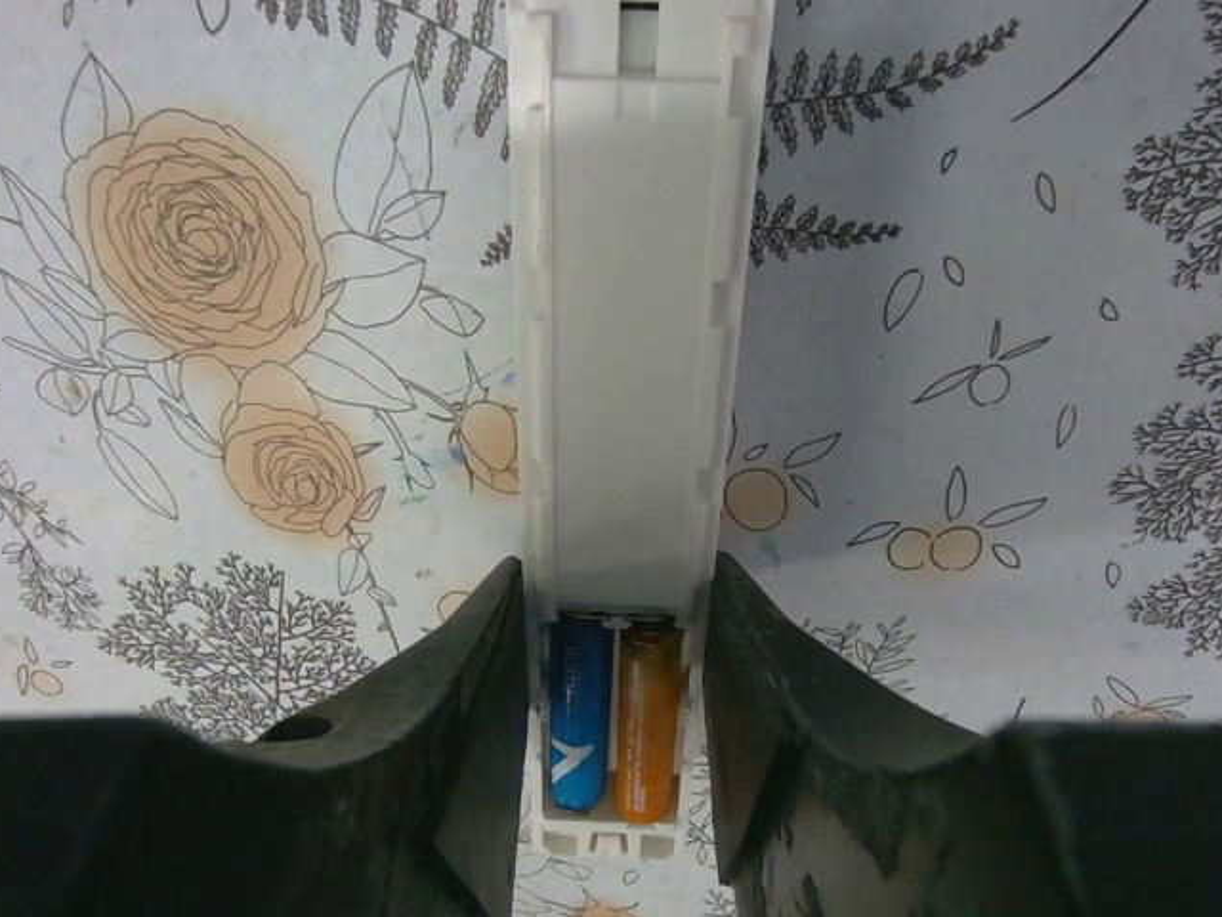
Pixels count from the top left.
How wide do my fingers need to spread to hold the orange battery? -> ~0.010 meters.
